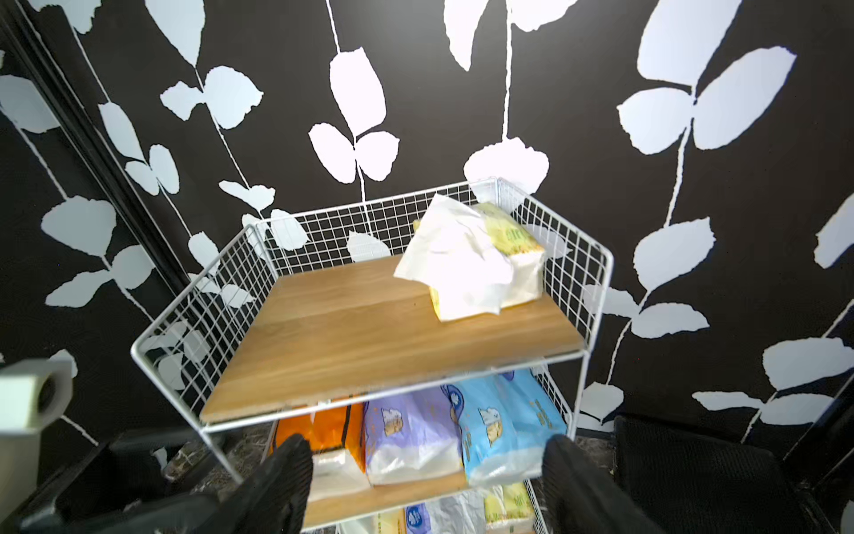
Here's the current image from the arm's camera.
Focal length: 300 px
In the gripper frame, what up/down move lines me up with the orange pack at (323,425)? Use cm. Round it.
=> down: 18cm
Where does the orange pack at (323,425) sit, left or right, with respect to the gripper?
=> left
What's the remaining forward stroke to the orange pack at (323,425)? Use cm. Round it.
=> 15cm
